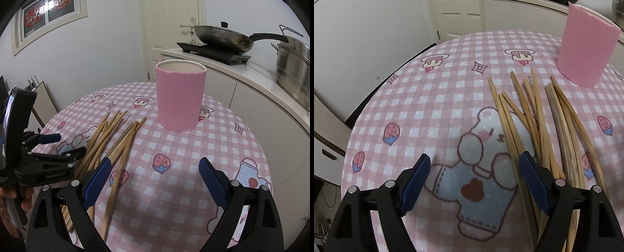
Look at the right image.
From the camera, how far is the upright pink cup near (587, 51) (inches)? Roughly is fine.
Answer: 4 inches
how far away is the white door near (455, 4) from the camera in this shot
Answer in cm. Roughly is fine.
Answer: 91 centimetres
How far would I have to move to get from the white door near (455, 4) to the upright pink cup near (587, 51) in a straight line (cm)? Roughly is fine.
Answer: 126 centimetres
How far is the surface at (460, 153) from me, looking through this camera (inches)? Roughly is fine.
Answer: 5 inches
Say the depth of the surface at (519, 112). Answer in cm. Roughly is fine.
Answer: 15 centimetres
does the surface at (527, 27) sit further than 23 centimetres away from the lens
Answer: yes
